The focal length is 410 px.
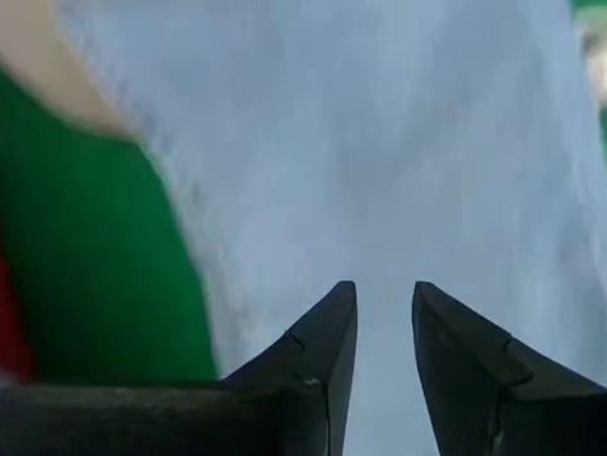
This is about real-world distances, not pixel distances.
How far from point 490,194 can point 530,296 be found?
0.190 ft

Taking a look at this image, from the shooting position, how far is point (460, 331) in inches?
2.93

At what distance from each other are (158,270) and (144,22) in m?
0.154

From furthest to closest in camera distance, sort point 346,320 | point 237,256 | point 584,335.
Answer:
point 237,256, point 584,335, point 346,320

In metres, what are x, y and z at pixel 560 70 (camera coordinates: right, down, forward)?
(0.130, -0.079, 0.197)

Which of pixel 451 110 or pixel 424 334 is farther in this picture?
pixel 451 110

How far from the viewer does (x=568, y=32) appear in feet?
0.639

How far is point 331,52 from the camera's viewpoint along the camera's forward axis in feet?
0.734

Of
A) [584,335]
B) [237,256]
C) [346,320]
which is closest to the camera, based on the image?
[346,320]

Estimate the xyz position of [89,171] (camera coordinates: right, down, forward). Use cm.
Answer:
(-14.8, -3.9, 29.7)

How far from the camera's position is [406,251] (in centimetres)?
22.7

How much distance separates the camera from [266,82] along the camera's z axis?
238 mm

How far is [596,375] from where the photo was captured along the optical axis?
0.187 metres

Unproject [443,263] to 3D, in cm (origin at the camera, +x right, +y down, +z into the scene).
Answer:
(7.7, 1.9, 22.1)

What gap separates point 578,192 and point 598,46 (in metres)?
0.072

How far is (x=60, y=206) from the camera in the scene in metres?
0.306

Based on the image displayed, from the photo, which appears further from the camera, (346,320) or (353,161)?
(353,161)

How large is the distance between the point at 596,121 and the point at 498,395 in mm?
199

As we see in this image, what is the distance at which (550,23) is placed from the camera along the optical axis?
0.646 feet

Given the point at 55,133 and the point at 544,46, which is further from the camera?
the point at 55,133

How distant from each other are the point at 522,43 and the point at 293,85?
12.2 centimetres

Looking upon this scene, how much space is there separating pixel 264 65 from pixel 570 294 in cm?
20.7

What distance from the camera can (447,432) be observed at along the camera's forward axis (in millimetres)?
76
